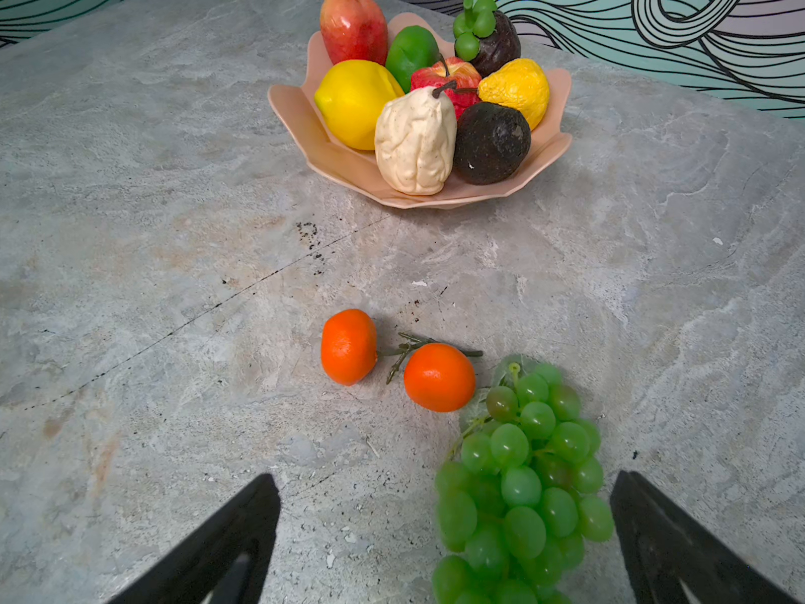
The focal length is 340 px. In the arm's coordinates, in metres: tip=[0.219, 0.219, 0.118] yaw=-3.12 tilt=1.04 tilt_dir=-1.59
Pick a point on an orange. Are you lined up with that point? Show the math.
Orange: pixel (348, 343)
Spot straight below the gripper: (430, 511)
Offset right in the picture ≈ -0.048 m
Offset up in the picture ≈ 0.077 m
Picture right, in the arm's axes = (cos(yaw), sin(yaw)) = (cos(-3.12), sin(-3.12)) = (-1.000, -0.022)
Picture up, in the arm's axes = (-sin(yaw), cos(yaw)) = (0.022, -1.000)
Move = offset right × picture right + offset up × picture up = -0.048 × (-1.000, -0.022) + 0.077 × (0.022, -1.000) = (0.050, -0.076) m
Target = tip + move = (0.219, 0.219) + (0.050, -0.076) = (0.269, 0.143) m
Length of the move = √(0.050² + (-0.076)²) = 0.091 m
Lined up (within 0.02 m)? 0.091 ≥ 0.02, so no
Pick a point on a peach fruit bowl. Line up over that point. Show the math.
Peach fruit bowl: pixel (322, 145)
Spot straight below the gripper: (430, 511)
Offset right in the picture ≈ -0.094 m
Offset up in the picture ≈ 0.244 m
Picture right, in the arm's axes = (cos(yaw), sin(yaw)) = (cos(-3.12), sin(-3.12)) = (-1.000, -0.022)
Picture up, in the arm's axes = (-sin(yaw), cos(yaw)) = (0.022, -1.000)
Move = offset right × picture right + offset up × picture up = -0.094 × (-1.000, -0.022) + 0.244 × (0.022, -1.000) = (0.099, -0.242) m
Target = tip + move = (0.219, 0.219) + (0.099, -0.242) = (0.318, -0.023) m
Length of the move = √(0.099² + (-0.242)²) = 0.261 m
Lined up already (within 0.02 m)? 0.261 ≥ 0.02, so no
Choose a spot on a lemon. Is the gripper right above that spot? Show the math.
Lemon: pixel (352, 95)
Spot straight below the gripper: (430, 511)
Offset right in the picture ≈ -0.066 m
Offset up in the picture ≈ 0.262 m
Picture right, in the arm's axes = (cos(yaw), sin(yaw)) = (cos(-3.12), sin(-3.12)) = (-1.000, -0.022)
Picture up, in the arm's axes = (-sin(yaw), cos(yaw)) = (0.022, -1.000)
Move = offset right × picture right + offset up × picture up = -0.066 × (-1.000, -0.022) + 0.262 × (0.022, -1.000) = (0.072, -0.261) m
Target = tip + move = (0.219, 0.219) + (0.072, -0.261) = (0.291, -0.042) m
Length of the move = √(0.072² + (-0.261)²) = 0.271 m
Lined up (within 0.02 m)? 0.271 ≥ 0.02, so no
